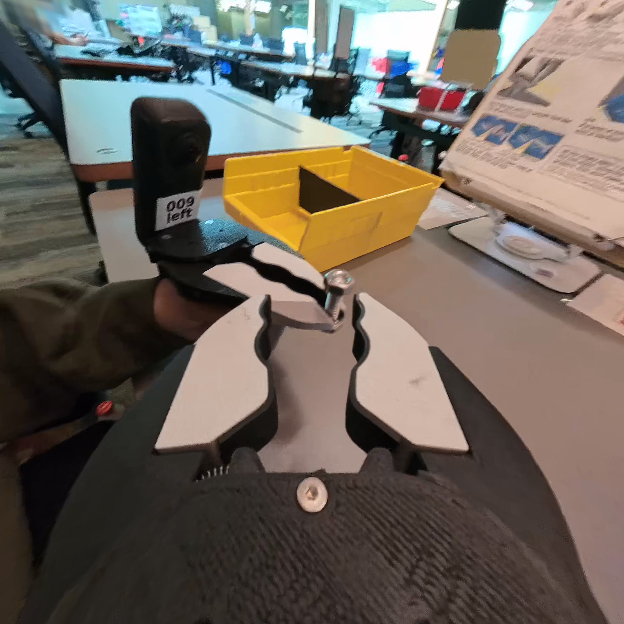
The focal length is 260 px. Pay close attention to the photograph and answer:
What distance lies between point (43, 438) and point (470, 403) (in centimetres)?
36.7

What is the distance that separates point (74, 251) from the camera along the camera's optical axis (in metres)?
1.52

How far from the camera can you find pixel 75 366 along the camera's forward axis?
8.02 inches

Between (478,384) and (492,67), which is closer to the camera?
(478,384)

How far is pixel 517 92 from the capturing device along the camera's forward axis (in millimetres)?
391

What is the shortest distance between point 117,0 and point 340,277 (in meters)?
6.92

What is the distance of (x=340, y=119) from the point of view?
499.3 cm

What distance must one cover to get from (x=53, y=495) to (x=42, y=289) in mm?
167

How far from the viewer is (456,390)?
76 millimetres

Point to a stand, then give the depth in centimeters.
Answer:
(521,247), 48.2 centimeters

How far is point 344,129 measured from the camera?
4497 millimetres

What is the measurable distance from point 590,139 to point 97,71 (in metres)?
3.10

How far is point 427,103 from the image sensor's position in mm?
1924

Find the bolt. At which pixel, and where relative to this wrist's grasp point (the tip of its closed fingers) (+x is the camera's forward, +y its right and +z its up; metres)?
[333,301], offset (0.018, 0.014, -0.001)

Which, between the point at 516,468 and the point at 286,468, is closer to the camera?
the point at 516,468

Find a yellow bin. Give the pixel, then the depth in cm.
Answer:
(337,216), 32.2 cm

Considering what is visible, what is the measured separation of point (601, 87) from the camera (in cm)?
33.1

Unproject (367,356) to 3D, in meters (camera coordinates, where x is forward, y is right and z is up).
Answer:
(0.088, 0.019, -0.015)

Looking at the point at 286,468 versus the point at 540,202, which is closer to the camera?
the point at 286,468

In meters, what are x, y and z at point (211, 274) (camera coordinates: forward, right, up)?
(0.176, -0.068, 0.025)
